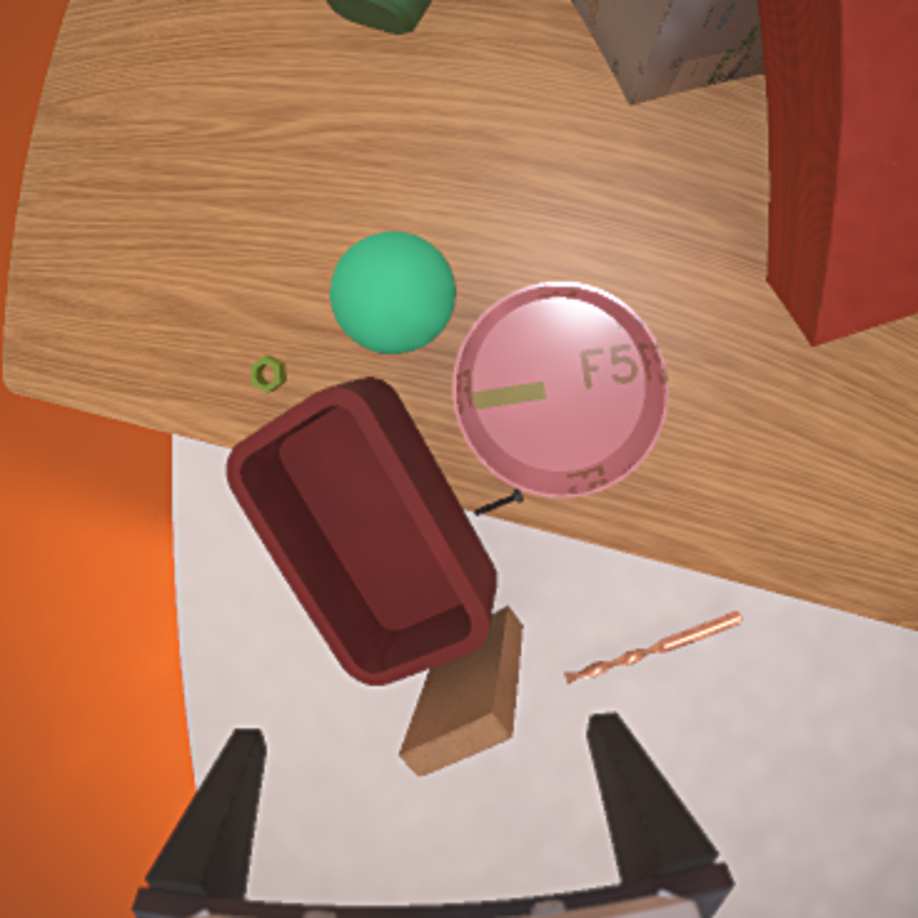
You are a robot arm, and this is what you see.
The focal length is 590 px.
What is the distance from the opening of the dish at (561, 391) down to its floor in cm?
2.1

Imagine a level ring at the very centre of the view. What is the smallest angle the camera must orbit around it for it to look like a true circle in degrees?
15

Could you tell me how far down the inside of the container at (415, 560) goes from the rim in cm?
3.4

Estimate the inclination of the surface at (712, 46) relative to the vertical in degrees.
0

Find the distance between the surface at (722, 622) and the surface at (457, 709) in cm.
11.8

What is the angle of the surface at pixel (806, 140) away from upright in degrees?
0

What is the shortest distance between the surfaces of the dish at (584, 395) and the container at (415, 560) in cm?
2.0

